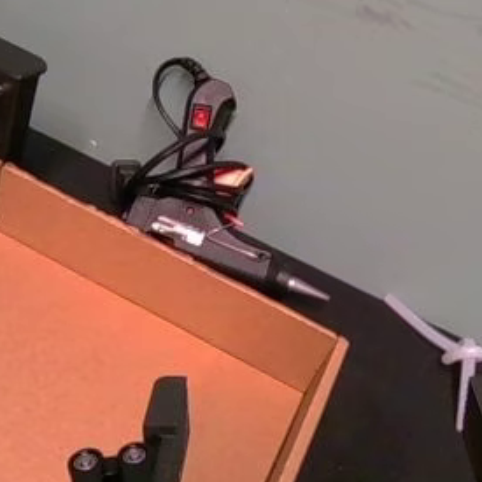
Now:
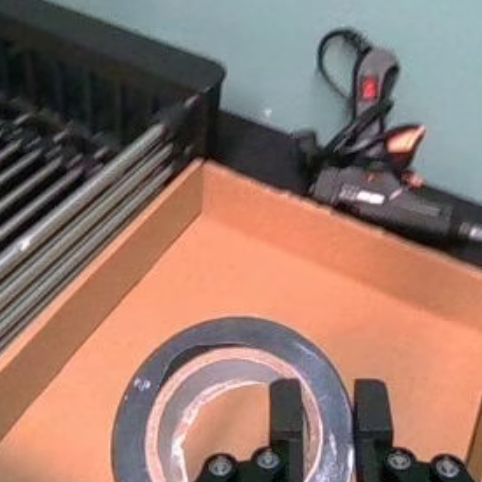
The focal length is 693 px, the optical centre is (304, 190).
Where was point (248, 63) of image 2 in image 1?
[77, 83]
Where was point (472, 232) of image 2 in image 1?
[290, 282]
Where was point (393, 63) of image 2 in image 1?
[229, 97]
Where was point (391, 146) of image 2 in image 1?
[217, 180]
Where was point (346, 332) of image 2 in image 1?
[135, 366]
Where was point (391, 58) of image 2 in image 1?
[228, 91]
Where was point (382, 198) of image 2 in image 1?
[200, 237]
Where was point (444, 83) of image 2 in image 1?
[279, 127]
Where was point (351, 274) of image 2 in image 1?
[153, 308]
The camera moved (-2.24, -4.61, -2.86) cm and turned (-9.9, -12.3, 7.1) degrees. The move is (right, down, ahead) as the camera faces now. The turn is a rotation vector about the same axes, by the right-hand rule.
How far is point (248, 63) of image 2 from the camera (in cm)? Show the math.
Match in image 1: (77, 83)
Lens distortion: small
With the camera's turn undone = (77, 83) rotated by (9.9, 12.3, -7.1) degrees = (209, -16)
Disparity in y = -16 − 63 = -79 px
Pixels from centre = -16 − 190 = -206 px
Depth = (focal length × move down − pixels from centre × move ahead) / disparity = (693 × (-4.61) − (-206) × (-2.86)) / (-79) = (-3194.73 − 589.16) / (-79) = -3783.89 / (-79) = 47.9 cm
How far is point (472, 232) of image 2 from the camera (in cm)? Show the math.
Match in image 1: (290, 282)
Lens distortion: small
With the camera's turn undone = (290, 282) rotated by (9.9, 12.3, -7.1) degrees = (444, 154)
Disparity in y = 154 − 232 = -78 px
Pixels from centre = 154 − 190 = -36 px
Depth = (focal length × move down − pixels from centre × move ahead) / disparity = (693 × (-4.61) − (-36) × (-2.86)) / (-78) = (-3194.73 − 102.96) / (-78) = -3297.69 / (-78) = 42.3 cm
